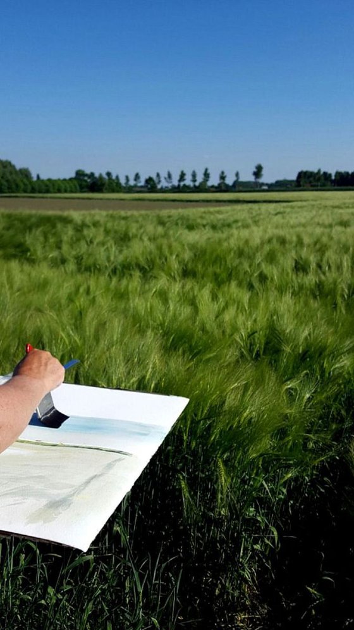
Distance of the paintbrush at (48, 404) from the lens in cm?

174

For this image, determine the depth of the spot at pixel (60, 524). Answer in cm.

138

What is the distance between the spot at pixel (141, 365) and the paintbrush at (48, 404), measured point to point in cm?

40

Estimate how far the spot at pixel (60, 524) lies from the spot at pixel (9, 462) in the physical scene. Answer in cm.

23

